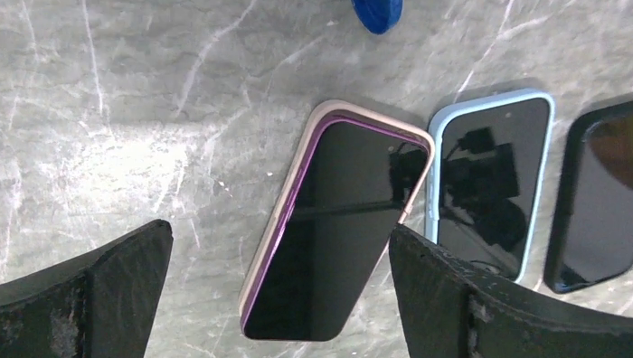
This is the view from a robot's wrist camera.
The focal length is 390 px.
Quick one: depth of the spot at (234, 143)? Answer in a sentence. Along the camera's viewing axis, the spot at (234, 143) is 203 mm out.
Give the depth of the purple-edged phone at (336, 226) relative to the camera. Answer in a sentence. The camera sees the purple-edged phone at (336, 226) at a depth of 224 mm.
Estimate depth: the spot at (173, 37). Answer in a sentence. In camera coordinates, the spot at (173, 37) has a depth of 173 mm.
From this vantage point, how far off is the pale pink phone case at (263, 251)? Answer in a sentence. The photo places the pale pink phone case at (263, 251) at a depth of 222 mm.
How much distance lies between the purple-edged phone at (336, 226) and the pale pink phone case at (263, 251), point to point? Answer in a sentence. The purple-edged phone at (336, 226) and the pale pink phone case at (263, 251) sit about 44 mm from each other.
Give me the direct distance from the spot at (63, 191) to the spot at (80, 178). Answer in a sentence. The 3D distance between the spot at (63, 191) and the spot at (80, 178) comes to 12 mm.
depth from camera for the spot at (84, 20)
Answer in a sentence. In this image, the depth of the spot at (84, 20) is roughly 161 mm.
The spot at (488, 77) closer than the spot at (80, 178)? nope
